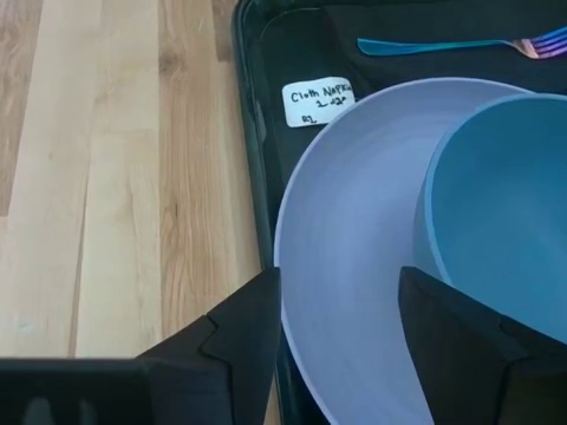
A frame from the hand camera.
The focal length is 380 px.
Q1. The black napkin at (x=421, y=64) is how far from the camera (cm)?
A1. 29.3 cm

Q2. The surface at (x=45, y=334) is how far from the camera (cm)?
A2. 20.3 cm

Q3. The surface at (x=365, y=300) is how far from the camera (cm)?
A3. 20.7 cm

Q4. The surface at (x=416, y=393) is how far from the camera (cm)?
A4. 18.6 cm

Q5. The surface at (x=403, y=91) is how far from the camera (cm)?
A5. 23.7 cm

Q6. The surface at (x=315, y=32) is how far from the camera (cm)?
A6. 30.3 cm

